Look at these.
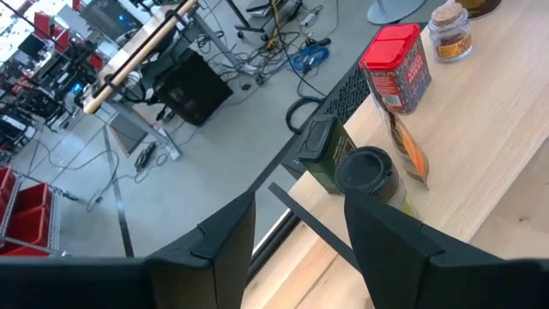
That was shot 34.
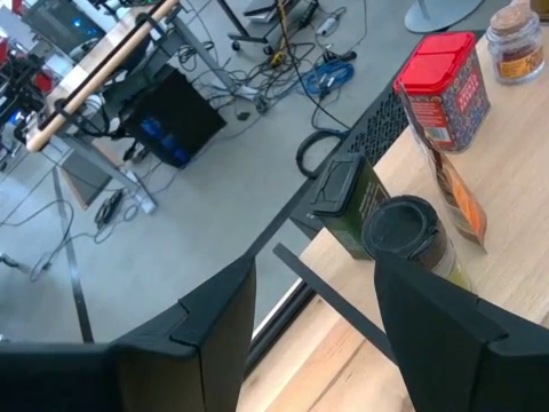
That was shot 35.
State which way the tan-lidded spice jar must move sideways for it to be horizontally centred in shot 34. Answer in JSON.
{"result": "left"}
